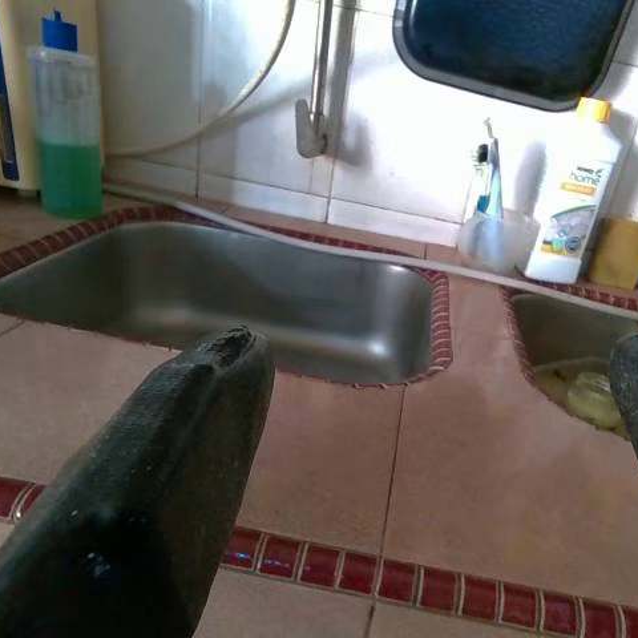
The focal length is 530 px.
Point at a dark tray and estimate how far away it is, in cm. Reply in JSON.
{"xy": [540, 53], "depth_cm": 61.8}
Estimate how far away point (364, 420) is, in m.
0.355
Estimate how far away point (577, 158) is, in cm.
63.1
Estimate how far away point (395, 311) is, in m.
0.685
